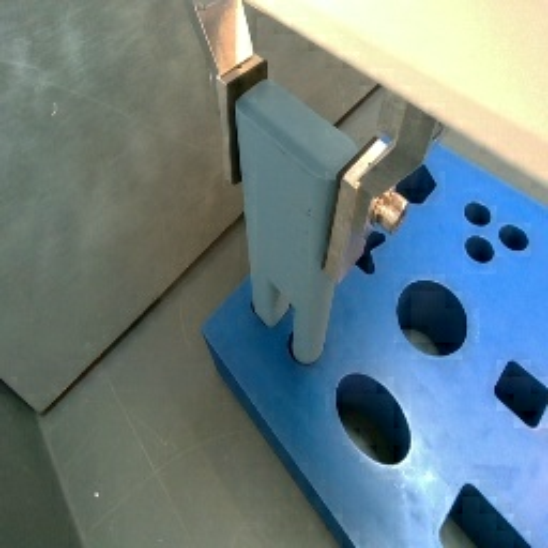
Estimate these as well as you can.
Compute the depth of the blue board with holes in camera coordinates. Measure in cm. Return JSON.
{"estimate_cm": 19.1}
